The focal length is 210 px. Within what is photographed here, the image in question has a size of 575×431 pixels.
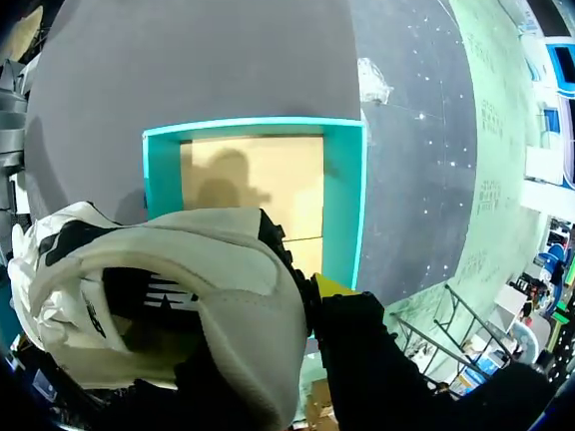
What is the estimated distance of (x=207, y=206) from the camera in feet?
1.251

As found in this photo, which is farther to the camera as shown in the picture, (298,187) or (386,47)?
(386,47)

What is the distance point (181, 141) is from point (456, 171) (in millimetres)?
2086

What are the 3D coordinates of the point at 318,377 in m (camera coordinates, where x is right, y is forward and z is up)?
(0.320, 1.821, -1.815)

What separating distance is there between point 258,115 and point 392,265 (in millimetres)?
1618

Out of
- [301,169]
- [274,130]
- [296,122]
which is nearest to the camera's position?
[296,122]

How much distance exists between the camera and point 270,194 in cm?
39.7

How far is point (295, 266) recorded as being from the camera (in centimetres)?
45.1

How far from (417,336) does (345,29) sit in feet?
10.232

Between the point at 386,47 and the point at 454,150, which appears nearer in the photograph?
the point at 386,47

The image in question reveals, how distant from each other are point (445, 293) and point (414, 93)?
7.163 ft

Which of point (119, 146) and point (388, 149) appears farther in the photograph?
point (388, 149)

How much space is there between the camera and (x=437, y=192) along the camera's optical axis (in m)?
1.453

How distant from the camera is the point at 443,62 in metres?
1.108

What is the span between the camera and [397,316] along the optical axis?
1733 millimetres

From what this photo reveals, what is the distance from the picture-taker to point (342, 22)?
0.316m

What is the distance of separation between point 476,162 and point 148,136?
8.348 feet

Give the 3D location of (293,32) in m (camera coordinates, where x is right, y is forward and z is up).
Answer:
(0.009, 0.312, 0.372)

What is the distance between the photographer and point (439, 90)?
1.182 m

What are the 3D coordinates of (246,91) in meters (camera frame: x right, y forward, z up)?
(-0.079, 0.338, 0.228)

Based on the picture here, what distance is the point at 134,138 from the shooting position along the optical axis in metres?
0.316

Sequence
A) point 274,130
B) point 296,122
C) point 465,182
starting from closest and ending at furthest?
point 296,122
point 274,130
point 465,182

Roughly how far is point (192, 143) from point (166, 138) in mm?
86
